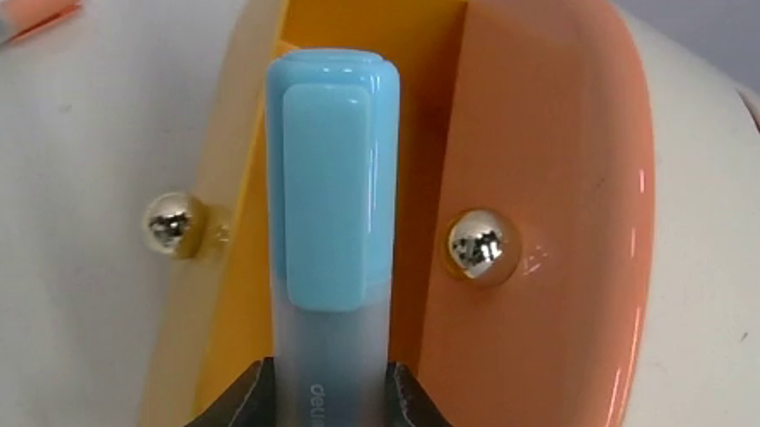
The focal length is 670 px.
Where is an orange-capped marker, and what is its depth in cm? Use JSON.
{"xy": [48, 2], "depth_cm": 32.3}
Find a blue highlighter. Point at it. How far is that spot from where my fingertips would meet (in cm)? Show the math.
Where the fingertips would meet: at (330, 376), depth ~ 14.9 cm
Blue highlighter: at (333, 99), depth ~ 11.1 cm
Forward = object depth - fingertip depth = 11.1 - 14.9 = -3.8 cm
Right of the fingertips ~ 0.2 cm
Down from the fingertips ~ -5.0 cm
Straight-line distance = sqrt(forward**2 + right**2 + down**2) = sqrt((-3.8)**2 + 0.2**2 + (-5.0)**2) = 6.3 cm
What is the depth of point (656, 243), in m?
0.156
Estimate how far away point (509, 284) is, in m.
0.189
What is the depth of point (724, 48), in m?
0.416
